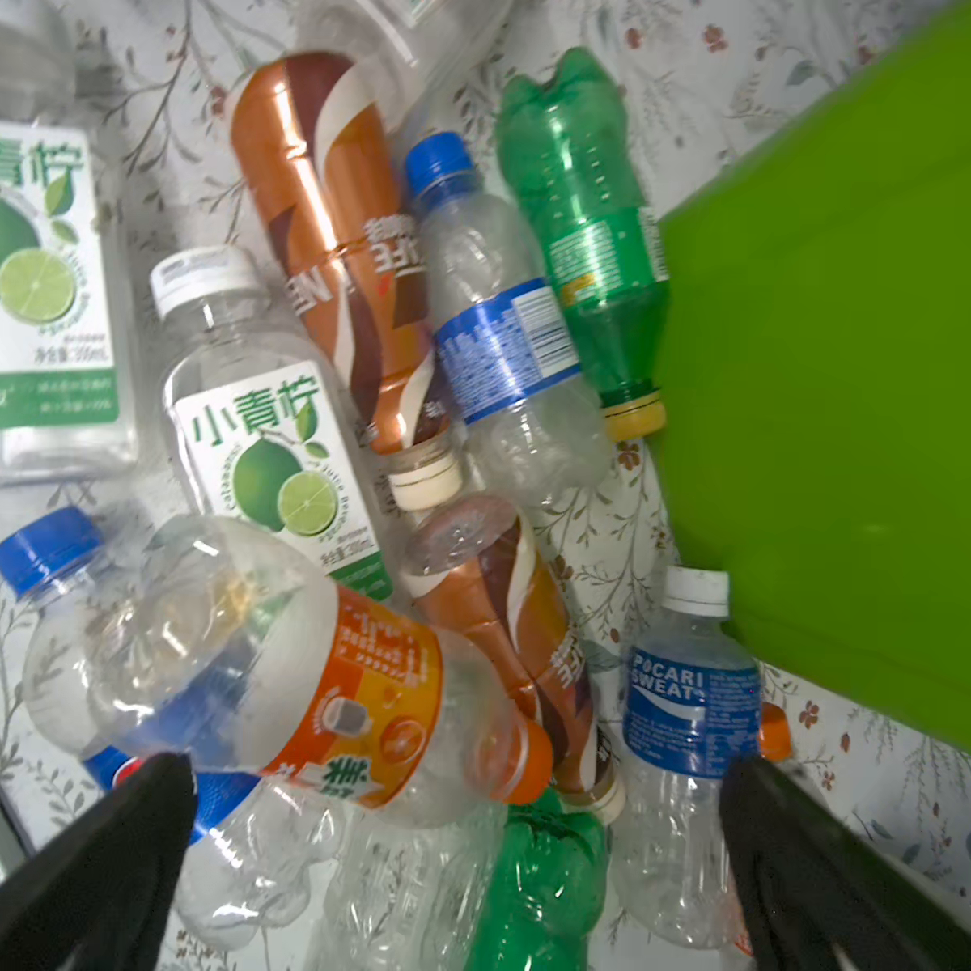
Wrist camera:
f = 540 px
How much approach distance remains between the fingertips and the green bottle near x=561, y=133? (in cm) 21.1 cm
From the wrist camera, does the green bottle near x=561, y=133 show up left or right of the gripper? Right
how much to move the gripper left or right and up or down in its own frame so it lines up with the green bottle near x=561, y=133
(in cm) 4.7 cm right, then 10.5 cm up
